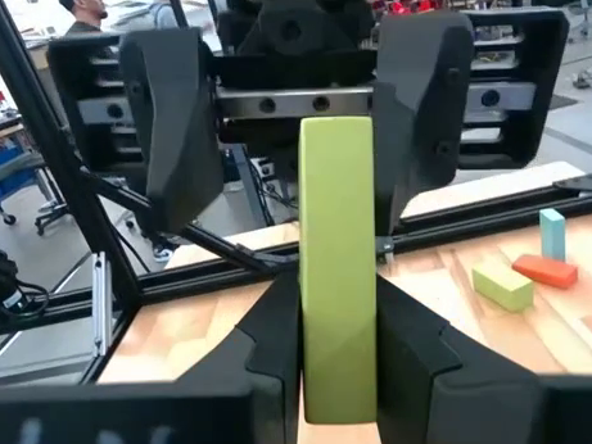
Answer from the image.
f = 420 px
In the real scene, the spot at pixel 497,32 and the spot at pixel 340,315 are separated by 14 cm, point to point.
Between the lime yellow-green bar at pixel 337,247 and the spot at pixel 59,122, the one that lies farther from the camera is the spot at pixel 59,122.
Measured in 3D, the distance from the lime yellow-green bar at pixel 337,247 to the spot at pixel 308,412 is 3 cm.
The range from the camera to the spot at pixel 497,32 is 16 cm.
